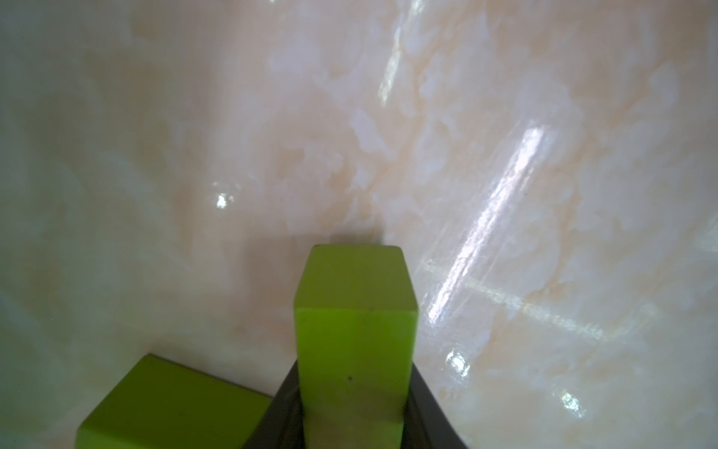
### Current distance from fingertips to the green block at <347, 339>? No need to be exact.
The distance separating the green block at <347, 339> from the fingertips is 0.04 meters.

